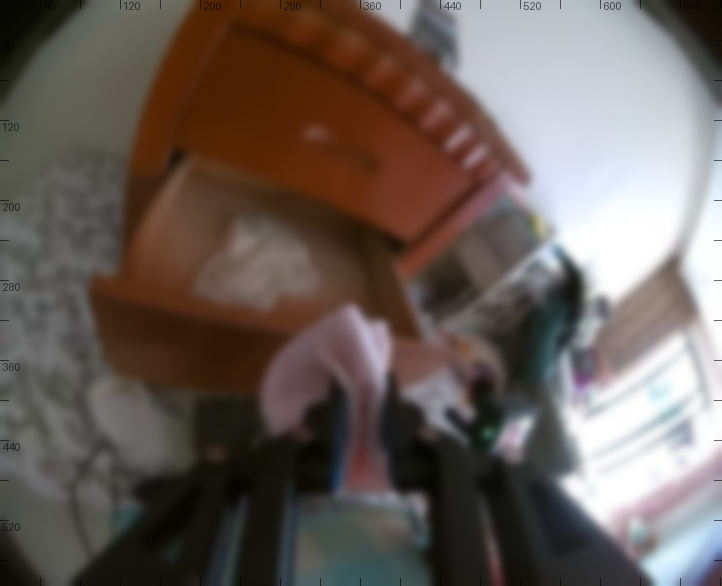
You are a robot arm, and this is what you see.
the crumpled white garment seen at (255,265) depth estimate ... 31.3 cm.
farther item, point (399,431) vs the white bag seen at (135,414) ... The white bag seen at (135,414).
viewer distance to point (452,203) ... 36.8 cm.
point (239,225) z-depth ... 31.4 cm.
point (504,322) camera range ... 101.5 cm.
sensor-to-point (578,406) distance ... 170.3 cm.
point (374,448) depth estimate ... 9.5 cm.
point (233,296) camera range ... 28.0 cm.
